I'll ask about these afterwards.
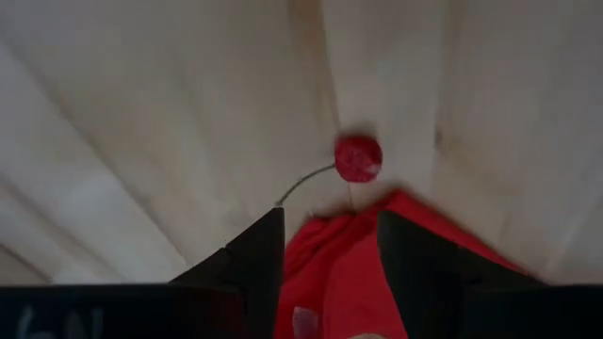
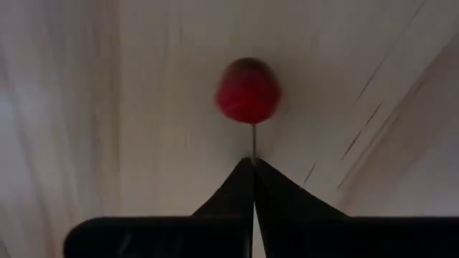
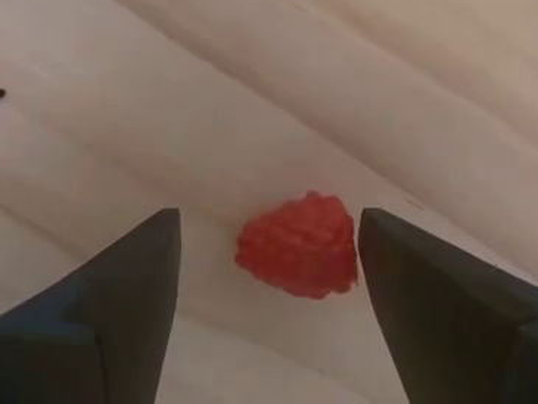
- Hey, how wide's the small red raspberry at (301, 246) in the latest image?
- Best guess: 2.7 cm.
